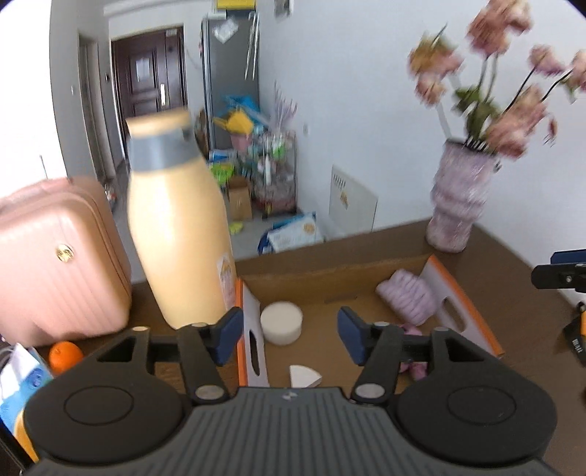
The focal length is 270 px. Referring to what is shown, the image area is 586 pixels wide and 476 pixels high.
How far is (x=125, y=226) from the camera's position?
2.205m

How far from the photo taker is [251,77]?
96.48 inches

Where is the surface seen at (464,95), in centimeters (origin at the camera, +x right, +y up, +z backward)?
(28.0, 24.0, -32.9)

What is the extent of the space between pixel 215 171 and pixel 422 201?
6.814 feet

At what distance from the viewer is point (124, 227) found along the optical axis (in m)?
2.178

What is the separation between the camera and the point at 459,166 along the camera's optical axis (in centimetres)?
46.8

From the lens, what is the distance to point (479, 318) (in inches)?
12.78

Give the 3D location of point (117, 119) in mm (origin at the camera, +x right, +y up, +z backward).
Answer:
(-2751, 1952, -3341)

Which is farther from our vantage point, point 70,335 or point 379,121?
point 379,121

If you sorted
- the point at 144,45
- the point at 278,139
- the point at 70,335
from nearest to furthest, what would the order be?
the point at 70,335 → the point at 278,139 → the point at 144,45

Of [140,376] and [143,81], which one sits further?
[143,81]

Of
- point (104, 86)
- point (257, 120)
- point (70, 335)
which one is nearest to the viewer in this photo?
point (70, 335)

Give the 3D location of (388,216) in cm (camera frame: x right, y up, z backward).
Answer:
(42.3, 11.9, -114.2)

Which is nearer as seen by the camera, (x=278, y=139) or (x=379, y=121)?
(x=379, y=121)

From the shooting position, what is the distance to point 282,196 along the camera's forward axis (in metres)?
2.138

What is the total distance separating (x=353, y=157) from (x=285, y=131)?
97.6 cm

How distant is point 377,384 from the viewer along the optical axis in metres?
0.061

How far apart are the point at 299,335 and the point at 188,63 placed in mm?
4458

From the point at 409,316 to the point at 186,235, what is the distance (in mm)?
336

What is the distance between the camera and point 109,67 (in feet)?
9.234

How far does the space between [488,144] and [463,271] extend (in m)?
0.292

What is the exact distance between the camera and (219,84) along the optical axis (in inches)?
94.29

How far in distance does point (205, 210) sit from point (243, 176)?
2.067 metres
